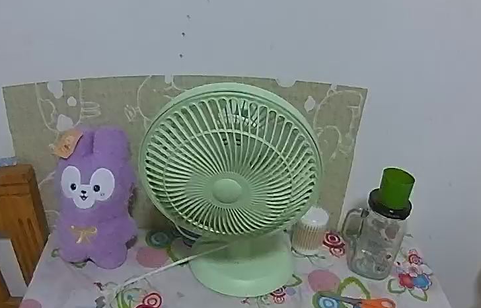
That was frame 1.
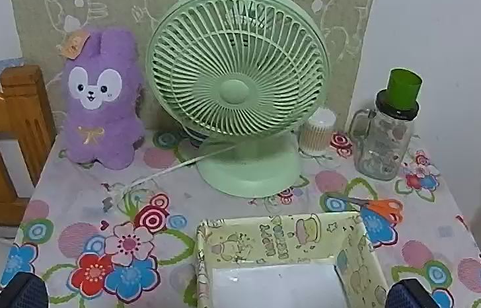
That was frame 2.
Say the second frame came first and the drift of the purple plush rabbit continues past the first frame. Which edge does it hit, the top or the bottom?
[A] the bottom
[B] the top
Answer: A
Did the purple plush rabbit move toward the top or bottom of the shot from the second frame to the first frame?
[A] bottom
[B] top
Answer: A
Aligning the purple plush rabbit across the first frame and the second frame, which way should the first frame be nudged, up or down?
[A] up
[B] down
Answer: A
